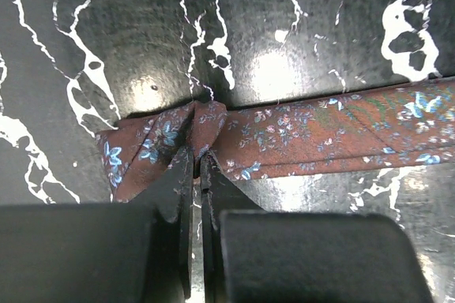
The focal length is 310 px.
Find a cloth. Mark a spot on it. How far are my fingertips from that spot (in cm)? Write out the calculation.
Where the fingertips would meet: at (199, 158), depth ≈ 14.9 cm
Cloth: at (397, 126), depth ≈ 14.9 cm
Forward = object depth − fingertip depth = 14.9 − 14.9 = 0.0 cm
Right of the fingertips ≈ 9.7 cm
Down from the fingertips ≈ -1.5 cm
Distance = √(forward² + right² + down²) = √(0.0² + 9.7² + (-1.5)²) = 9.8 cm
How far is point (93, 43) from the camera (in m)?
0.16
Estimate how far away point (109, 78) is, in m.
0.16
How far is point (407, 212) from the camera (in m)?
0.17
